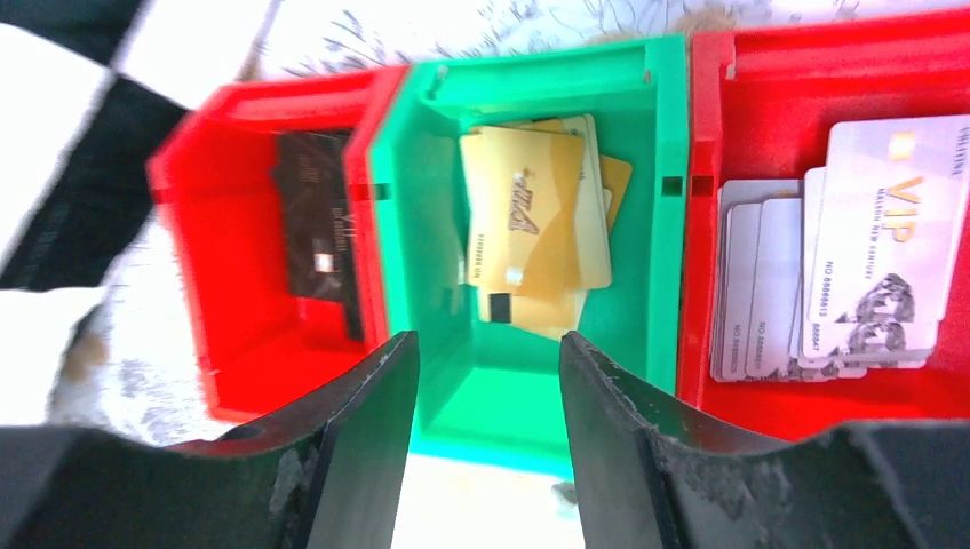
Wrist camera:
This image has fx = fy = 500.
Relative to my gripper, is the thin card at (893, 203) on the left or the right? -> right
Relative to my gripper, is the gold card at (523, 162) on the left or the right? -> right
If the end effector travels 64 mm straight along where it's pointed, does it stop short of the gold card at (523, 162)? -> yes
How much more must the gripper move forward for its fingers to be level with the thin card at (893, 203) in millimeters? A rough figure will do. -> about 74 mm
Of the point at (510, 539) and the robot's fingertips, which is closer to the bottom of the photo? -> the point at (510, 539)
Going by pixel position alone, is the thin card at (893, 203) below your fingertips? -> no
